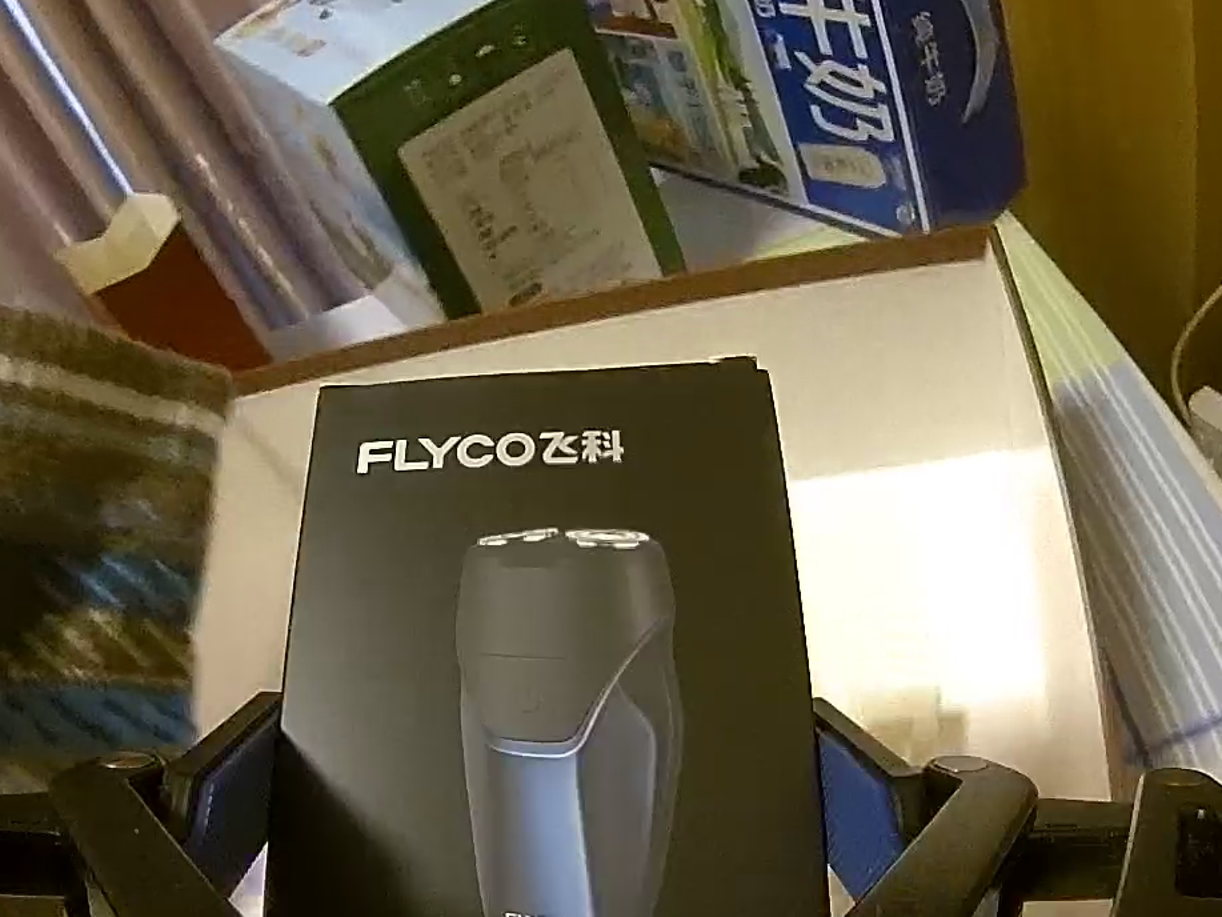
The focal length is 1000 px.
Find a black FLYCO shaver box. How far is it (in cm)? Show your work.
Position in the image: (544, 619)
Opposite edges: (286, 671), (808, 687)
Apparent span = sqrt((808 - 286)^2 + (687 - 671)^2) = 522 px
Actual span: about 6.9 cm
Distance = focal length * actual span / apparent span = 1000 * 6.9 / 522 = 13.2 cm
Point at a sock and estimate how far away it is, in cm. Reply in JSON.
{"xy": [52, 485], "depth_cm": 19.8}
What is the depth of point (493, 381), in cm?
15.2
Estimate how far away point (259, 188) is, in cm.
144.5
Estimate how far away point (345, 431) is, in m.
0.151
